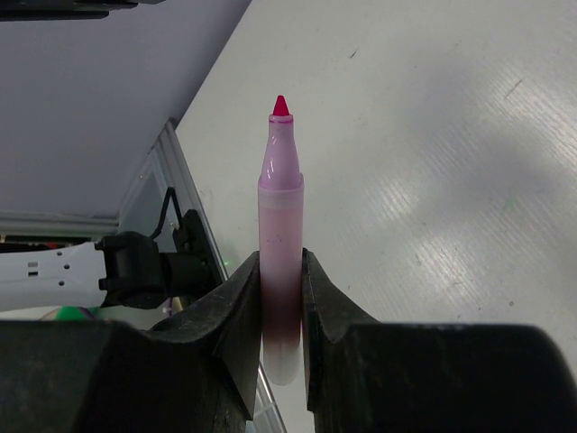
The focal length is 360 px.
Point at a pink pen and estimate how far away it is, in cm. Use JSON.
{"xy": [281, 182], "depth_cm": 10.2}
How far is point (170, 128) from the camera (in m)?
0.64
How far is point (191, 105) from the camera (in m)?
0.60
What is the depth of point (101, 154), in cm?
64.3
